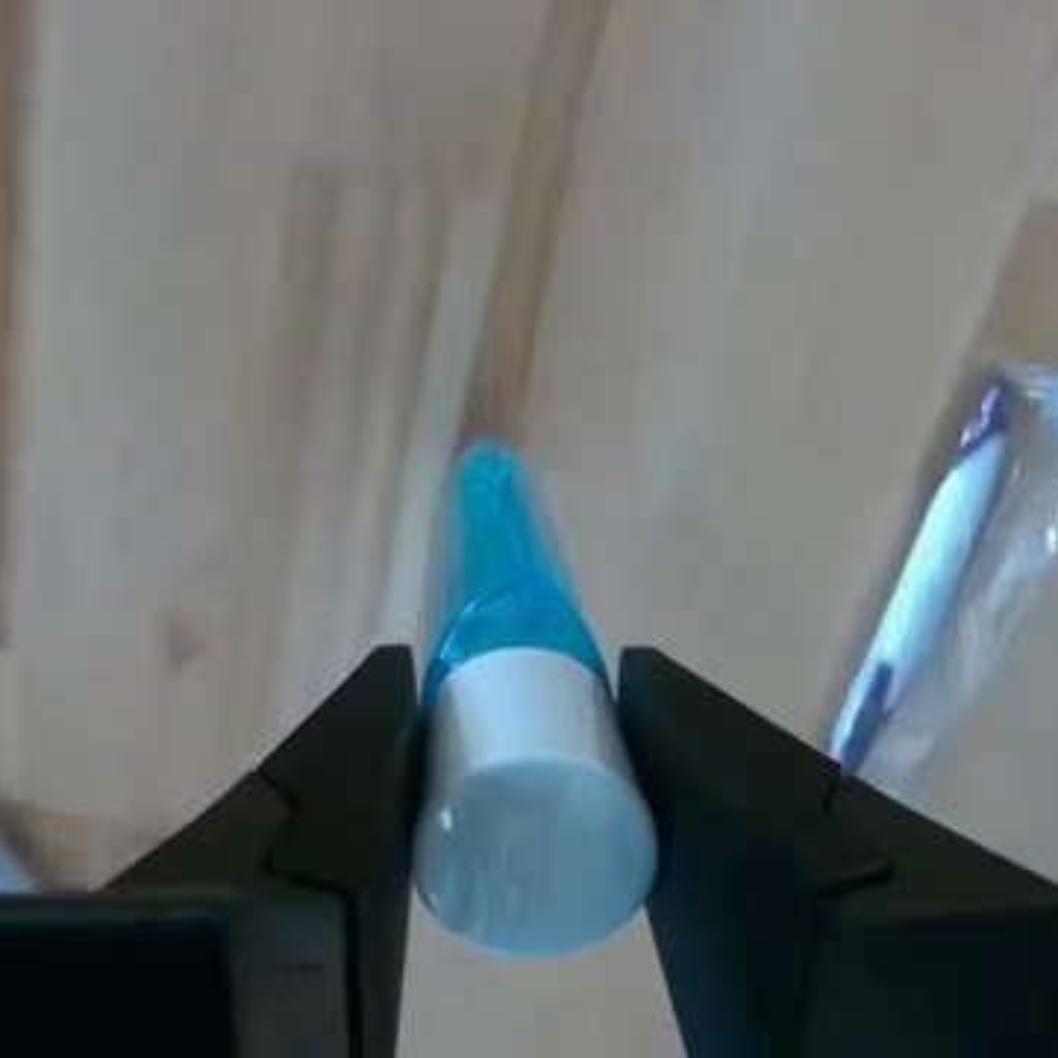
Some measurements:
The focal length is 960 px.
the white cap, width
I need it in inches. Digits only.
0.7

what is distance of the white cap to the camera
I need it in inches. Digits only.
3.3

